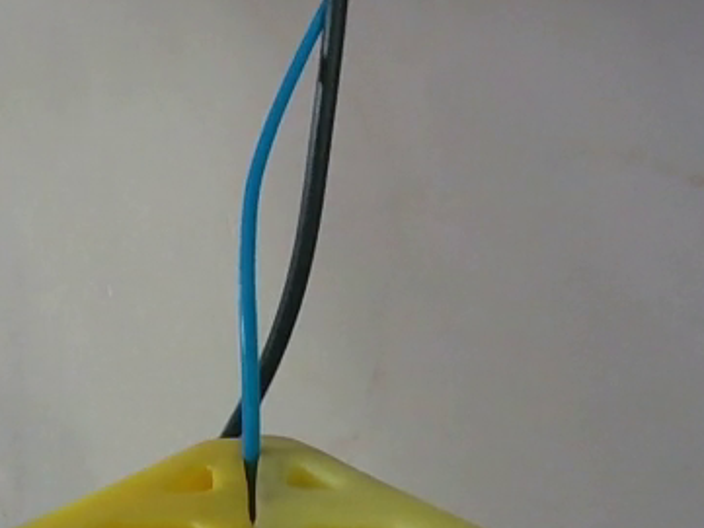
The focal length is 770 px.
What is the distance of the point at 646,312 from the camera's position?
213 mm

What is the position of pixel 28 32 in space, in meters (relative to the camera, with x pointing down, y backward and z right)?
(-0.062, -0.192, -0.086)

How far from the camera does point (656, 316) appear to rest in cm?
21.3

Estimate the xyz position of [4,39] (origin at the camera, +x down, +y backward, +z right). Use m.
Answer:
(-0.060, -0.192, -0.093)

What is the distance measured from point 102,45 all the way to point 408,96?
0.082 meters

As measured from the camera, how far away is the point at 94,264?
0.199 meters

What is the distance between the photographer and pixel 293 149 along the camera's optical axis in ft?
0.659

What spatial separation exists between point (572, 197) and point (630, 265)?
0.023 metres

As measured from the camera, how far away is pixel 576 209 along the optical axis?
0.685 ft

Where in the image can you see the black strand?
(309, 226)

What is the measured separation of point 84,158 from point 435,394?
0.112m

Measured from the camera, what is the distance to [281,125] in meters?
0.200

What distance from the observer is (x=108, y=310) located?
20.0cm

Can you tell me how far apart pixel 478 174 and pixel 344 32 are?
0.051 m

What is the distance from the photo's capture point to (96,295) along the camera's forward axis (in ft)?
0.654
